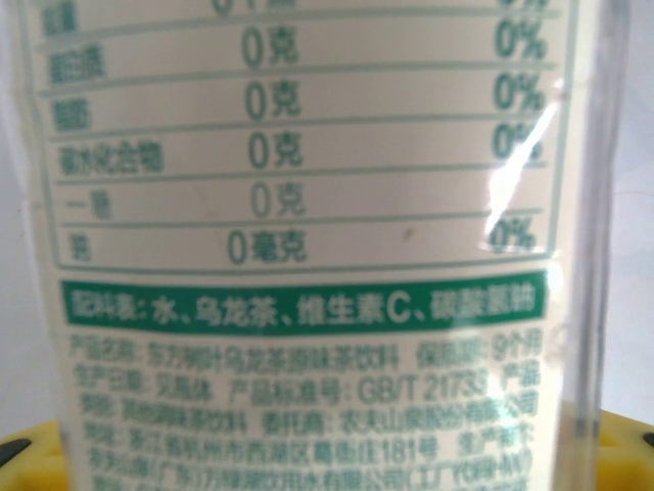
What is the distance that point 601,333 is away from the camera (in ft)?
0.771

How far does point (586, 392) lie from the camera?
223 millimetres

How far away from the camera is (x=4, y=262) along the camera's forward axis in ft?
0.545

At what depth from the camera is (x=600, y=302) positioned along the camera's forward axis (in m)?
0.241

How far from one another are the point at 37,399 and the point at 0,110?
12.8 cm

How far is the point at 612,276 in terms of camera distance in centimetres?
25.0

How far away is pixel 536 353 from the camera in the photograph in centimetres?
7.9

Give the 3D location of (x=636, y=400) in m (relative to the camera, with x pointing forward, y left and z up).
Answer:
(0.231, -0.179, -0.090)

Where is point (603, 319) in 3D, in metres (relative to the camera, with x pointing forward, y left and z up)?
(0.238, -0.165, -0.045)

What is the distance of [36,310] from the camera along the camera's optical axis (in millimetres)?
165

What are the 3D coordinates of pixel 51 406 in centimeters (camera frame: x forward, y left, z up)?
(15.7, 10.9, -6.4)

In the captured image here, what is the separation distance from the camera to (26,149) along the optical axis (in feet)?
0.589

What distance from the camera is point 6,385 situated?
15.5 centimetres
